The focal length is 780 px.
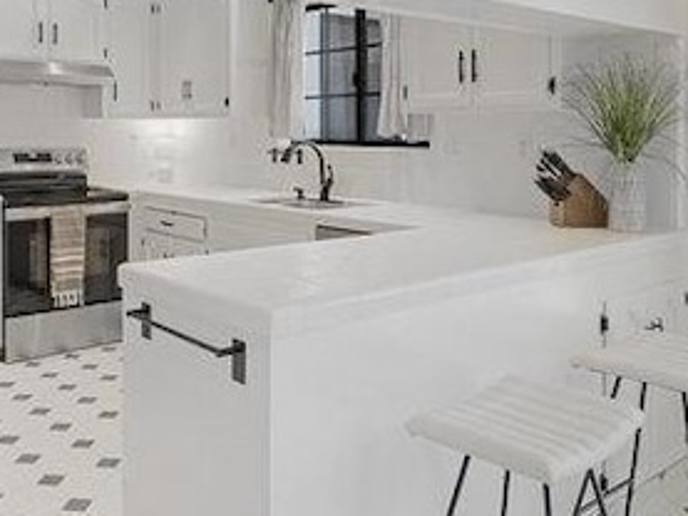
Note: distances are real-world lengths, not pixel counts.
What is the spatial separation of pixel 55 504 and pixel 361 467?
144 cm

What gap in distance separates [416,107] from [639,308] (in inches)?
50.0

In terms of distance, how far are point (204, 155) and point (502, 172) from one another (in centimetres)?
250

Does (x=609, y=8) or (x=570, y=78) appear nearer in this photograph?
(x=609, y=8)

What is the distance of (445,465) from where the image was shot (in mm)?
2105

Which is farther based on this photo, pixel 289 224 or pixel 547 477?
pixel 289 224

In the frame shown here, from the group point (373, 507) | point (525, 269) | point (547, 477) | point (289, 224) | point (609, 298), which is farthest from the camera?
point (289, 224)

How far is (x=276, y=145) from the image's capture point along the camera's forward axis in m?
4.74

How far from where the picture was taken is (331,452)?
1.82 meters

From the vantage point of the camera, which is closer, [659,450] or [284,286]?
[284,286]

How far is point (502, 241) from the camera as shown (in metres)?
2.67

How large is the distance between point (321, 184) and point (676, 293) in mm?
1843

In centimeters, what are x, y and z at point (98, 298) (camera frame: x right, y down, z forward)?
(-148, 24, 465)

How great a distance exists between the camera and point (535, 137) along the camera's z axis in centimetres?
337

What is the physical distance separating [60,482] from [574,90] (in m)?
2.46

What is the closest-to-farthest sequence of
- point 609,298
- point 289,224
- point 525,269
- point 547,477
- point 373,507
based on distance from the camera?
point 547,477, point 373,507, point 525,269, point 609,298, point 289,224

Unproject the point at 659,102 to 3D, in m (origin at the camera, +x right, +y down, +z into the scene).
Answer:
(1.15, -0.58, 2.96)

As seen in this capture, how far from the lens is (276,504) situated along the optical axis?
1723 millimetres

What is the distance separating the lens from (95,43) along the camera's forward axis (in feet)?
15.9

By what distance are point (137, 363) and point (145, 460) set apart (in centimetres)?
25

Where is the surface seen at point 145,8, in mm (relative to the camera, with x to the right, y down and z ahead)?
(-1352, -1693, 5047)

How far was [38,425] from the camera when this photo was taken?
350cm

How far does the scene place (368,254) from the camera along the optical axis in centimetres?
233
